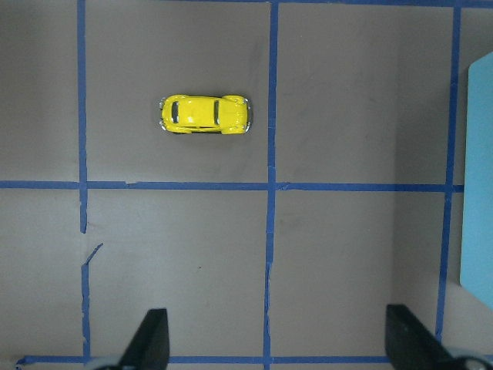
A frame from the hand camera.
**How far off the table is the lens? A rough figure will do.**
It's 470 millimeters up.

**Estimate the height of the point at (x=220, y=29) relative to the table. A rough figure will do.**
It's 0 millimeters up.

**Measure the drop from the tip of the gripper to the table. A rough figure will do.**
The drop is 316 millimeters.

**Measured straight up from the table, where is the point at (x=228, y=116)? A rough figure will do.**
It's 33 millimeters up.

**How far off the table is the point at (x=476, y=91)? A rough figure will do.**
Its height is 22 millimeters.

